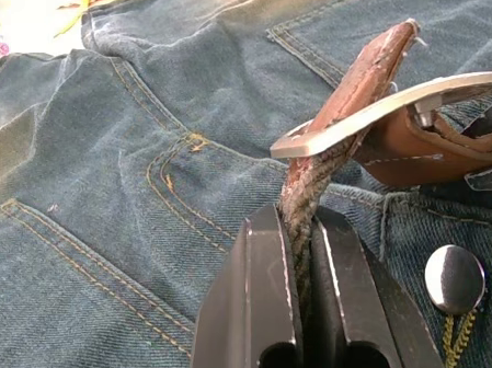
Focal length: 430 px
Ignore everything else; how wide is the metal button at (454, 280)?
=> 1.4 cm
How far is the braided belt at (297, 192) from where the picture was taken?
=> 7.7 cm
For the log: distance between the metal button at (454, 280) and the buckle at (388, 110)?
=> 4.7 cm
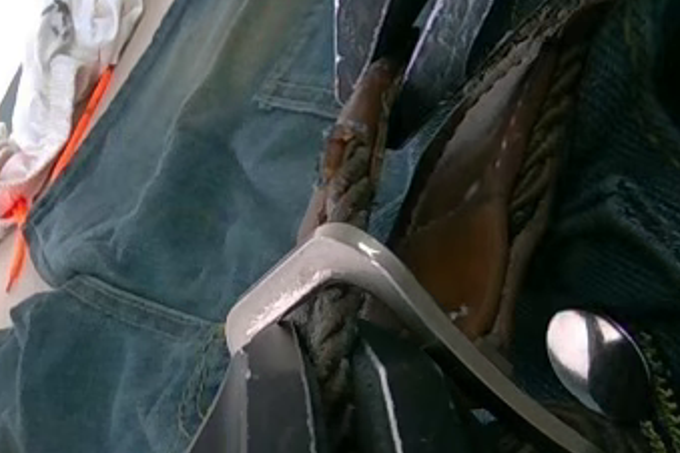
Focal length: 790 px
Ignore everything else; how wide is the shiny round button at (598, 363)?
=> 1.1 cm
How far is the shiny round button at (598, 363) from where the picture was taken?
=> 10.3 cm
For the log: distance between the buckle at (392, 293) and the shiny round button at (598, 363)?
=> 3.5 cm
